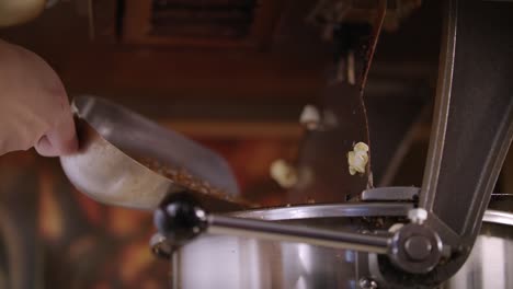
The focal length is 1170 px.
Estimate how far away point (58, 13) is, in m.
1.157
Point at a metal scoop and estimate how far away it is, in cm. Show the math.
Position in the image: (126, 151)
Edge pixels: (80, 140), (238, 191)
Span in the image = sqrt((238 - 80)^2 + (191 - 140)^2) = 166 px
True span ≈ 14.7 cm
Distance = focal length * true span / span in the image = 1170 * 14.7 / 166 = 103.6 cm
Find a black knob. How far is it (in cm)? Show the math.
Position in the image: (180, 218)
Edge pixels: (158, 207), (204, 230)
Span in the image = sqrt((204 - 158)^2 + (230 - 207)^2) = 51 px
True span ≈ 3.4 cm
Distance = focal length * true span / span in the image = 1170 * 3.4 / 51 = 78.0 cm
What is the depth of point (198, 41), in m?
1.203
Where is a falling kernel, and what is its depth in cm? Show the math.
Position in the image: (357, 159)
Edge pixels: (354, 174), (362, 142)
Span in the image = sqrt((362 - 354)^2 + (174 - 142)^2) = 33 px
True span ≈ 2.7 cm
Distance = focal length * true span / span in the image = 1170 * 2.7 / 33 = 95.7 cm
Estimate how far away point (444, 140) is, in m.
0.869
